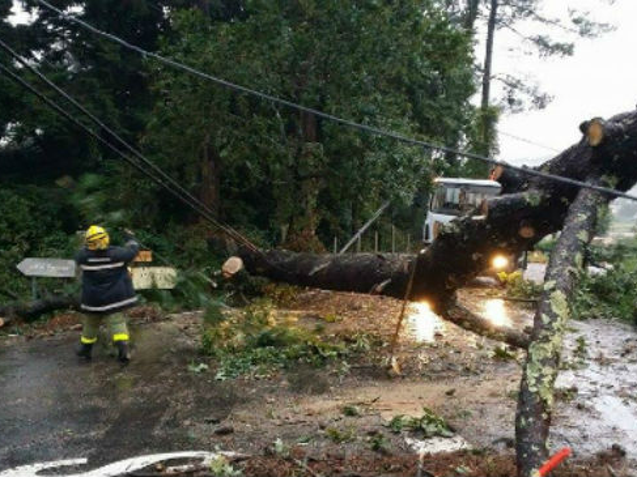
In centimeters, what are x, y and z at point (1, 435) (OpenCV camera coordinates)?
(-266, 166, 453)

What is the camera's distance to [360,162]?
1290 centimetres

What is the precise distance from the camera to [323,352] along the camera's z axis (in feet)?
22.5

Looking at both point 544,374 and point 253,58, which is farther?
point 253,58

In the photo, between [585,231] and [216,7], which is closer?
[585,231]

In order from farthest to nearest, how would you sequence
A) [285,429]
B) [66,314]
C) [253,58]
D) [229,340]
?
[253,58] > [66,314] > [229,340] > [285,429]

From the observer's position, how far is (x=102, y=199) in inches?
436

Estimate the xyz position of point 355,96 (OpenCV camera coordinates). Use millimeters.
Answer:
(811, -3195, 12568)

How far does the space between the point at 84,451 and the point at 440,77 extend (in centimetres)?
1737

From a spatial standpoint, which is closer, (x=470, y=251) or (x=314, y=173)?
(x=470, y=251)

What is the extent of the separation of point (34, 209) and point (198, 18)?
21.8 feet

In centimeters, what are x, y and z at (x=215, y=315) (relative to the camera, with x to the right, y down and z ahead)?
(-138, 103, 737)

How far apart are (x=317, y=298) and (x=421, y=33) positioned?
286 inches

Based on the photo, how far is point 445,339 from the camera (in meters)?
8.07

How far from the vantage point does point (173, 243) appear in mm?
13837

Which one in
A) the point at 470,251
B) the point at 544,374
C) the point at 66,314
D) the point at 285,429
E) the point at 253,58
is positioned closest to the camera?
the point at 544,374

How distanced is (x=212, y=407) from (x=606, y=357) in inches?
200

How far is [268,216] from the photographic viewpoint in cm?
1646

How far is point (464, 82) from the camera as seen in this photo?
2112cm

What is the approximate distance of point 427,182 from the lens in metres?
14.4

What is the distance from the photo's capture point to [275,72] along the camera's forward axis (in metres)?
12.2

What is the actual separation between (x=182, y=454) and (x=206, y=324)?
11.3ft

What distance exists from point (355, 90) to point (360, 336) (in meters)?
6.75
